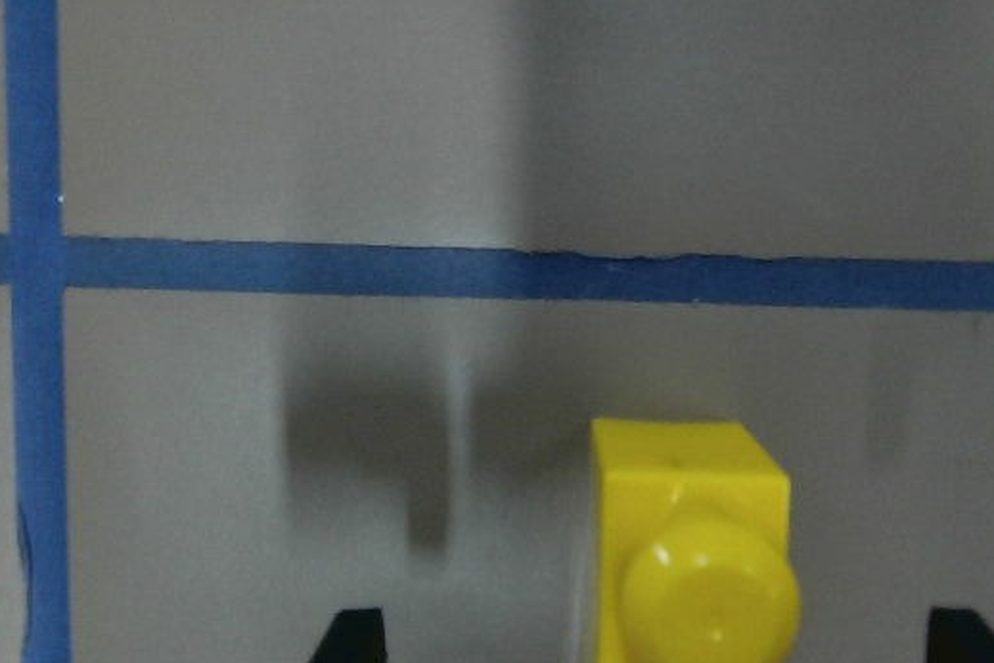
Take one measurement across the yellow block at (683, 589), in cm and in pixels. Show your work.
Actual size ~ 3.1 cm
Endpoints: (598, 589), (797, 591)
Apparent size = sqrt((797 - 598)**2 + (591 - 589)**2) = 199 px
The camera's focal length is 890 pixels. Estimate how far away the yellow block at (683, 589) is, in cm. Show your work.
Distance from the camera = focal length * actual size / apparent size = 890 * 3.1 / 199 = 13.9 cm
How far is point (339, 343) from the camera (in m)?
0.18
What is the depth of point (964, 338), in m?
0.18
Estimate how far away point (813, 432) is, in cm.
18.3
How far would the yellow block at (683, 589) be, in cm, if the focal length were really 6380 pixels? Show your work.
Distance from the camera = focal length * actual size / apparent size = 6380 * 3.1 / 199 = 99.4 cm
